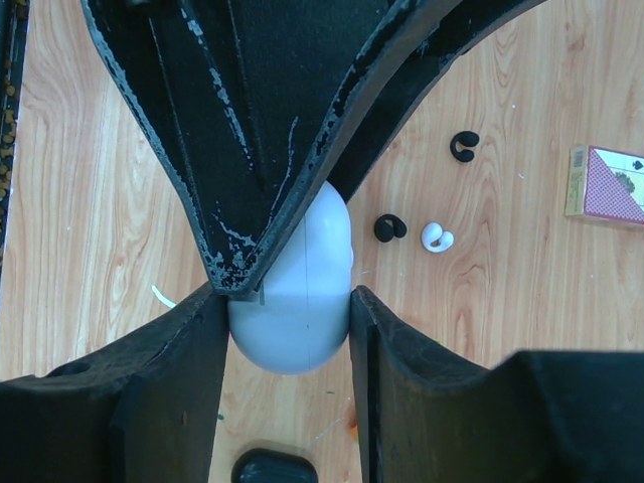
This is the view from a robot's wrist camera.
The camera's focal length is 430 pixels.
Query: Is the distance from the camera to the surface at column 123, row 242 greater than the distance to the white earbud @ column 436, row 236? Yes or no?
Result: no
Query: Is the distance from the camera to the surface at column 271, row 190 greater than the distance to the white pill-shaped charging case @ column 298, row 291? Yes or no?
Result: no
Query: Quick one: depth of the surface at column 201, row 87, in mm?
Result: Maybe 92 mm.
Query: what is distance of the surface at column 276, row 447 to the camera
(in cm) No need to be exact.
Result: About 34 cm from the camera.
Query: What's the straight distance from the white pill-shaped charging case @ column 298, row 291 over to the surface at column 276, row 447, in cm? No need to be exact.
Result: 26 cm or so.
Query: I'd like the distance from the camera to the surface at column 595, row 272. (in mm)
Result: Roughly 429 mm.
